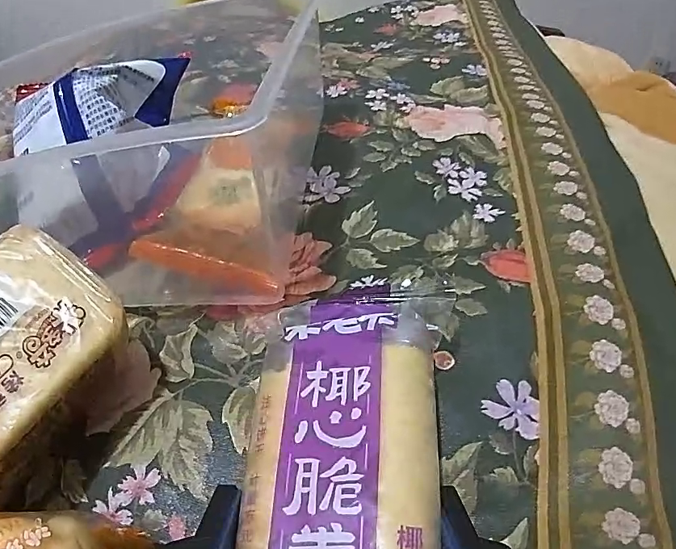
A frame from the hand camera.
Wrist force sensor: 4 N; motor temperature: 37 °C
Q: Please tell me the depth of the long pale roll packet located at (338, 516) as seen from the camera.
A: 87 millimetres
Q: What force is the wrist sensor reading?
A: 4 N
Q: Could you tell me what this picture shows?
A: Several packaged snacks and a clear plastic bin sit on a dark green floral tablecloth, with a pale packet with a purple label in front of the camera.
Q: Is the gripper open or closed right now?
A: Open, with its jaws apart.
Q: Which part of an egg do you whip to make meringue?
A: The egg white.
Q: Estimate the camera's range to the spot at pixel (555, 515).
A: 108 millimetres
